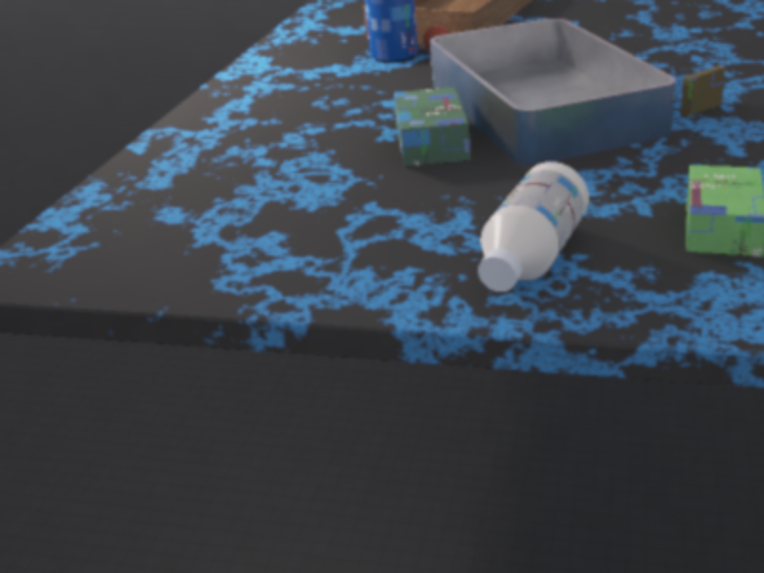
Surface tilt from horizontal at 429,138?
roughly 89°
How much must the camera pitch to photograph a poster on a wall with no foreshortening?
roughly 32°
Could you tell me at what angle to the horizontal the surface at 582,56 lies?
roughly 90°
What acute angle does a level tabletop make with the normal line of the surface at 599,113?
roughly 0°
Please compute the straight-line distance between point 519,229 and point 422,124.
roughly 10 in
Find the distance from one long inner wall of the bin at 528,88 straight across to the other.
roughly 7 in
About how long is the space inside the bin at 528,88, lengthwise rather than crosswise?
roughly 11 in
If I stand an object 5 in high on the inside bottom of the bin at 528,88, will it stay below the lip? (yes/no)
no
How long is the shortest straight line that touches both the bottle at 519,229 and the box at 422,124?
roughly 6 in
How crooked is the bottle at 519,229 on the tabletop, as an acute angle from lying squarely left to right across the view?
roughly 62°
